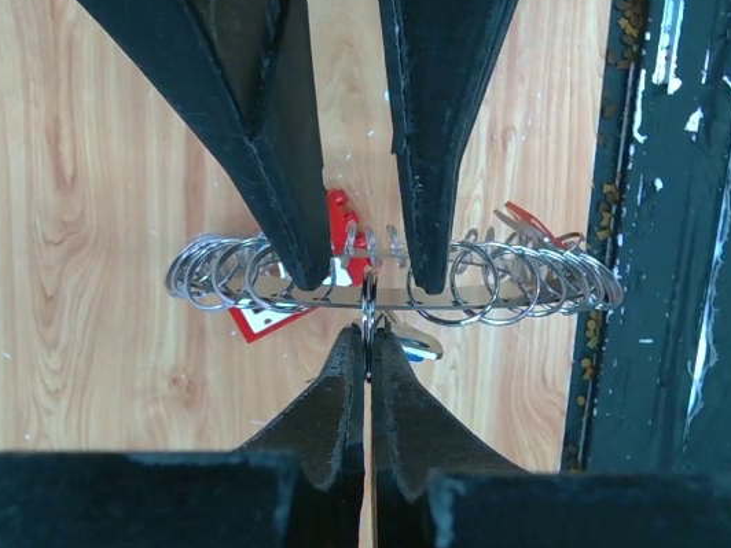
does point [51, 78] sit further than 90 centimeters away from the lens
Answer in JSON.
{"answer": false}
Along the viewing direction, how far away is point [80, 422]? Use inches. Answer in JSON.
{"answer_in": 17.6}
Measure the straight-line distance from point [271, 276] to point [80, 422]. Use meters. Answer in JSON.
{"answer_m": 0.365}
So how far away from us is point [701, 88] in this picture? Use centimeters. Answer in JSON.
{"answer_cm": 37.1}
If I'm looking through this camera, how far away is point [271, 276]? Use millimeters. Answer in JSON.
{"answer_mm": 155}
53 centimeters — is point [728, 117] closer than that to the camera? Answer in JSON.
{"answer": true}
